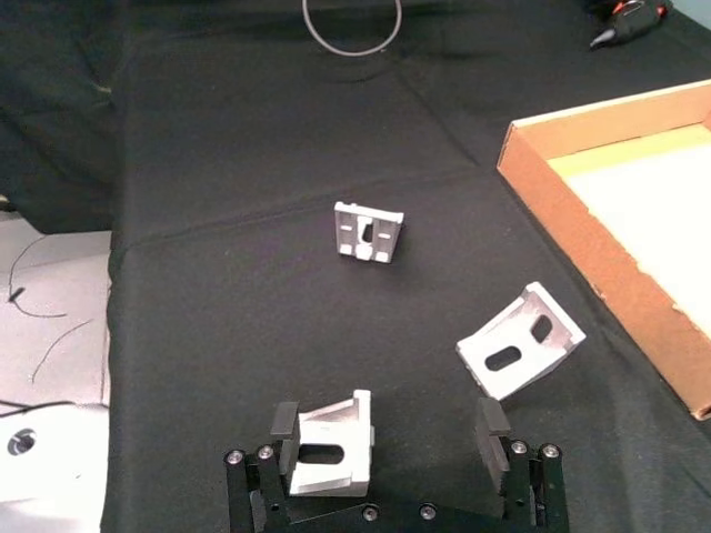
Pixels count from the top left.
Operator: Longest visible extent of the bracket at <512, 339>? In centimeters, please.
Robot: ~5.5 cm
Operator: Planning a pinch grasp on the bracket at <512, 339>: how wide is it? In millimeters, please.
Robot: ~36 mm
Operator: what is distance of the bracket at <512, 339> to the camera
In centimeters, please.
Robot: ~23.0 cm
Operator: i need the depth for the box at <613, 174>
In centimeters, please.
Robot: ~32.3 cm
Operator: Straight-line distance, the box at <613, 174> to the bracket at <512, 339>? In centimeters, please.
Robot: ~17.9 cm
